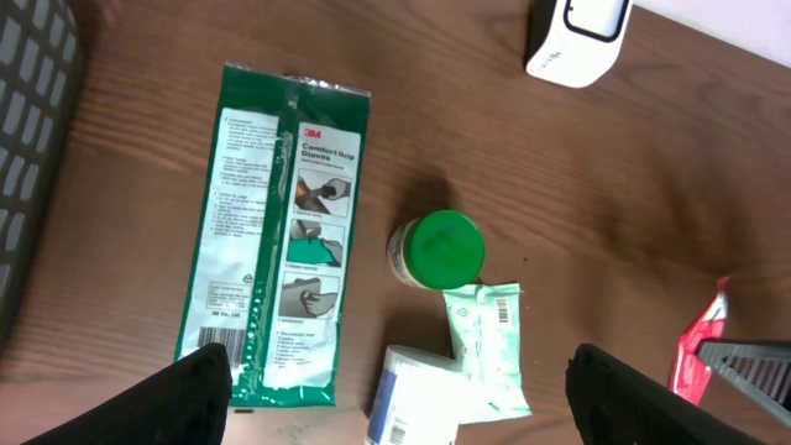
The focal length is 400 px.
Question: Along the approach direction, how far is the red packet past the fingertips? Measure in millimetres. Tell me briefly.
Answer: 165 millimetres from the fingertips.

Question: For alignment with the red packet, would you move the gripper left or right? Tell me briefly.
Answer: My answer: right.

Question: Should the arm shift up or down, in the image from its camera, to be aimed at the red packet? Tell me briefly.
Answer: Direction: down.

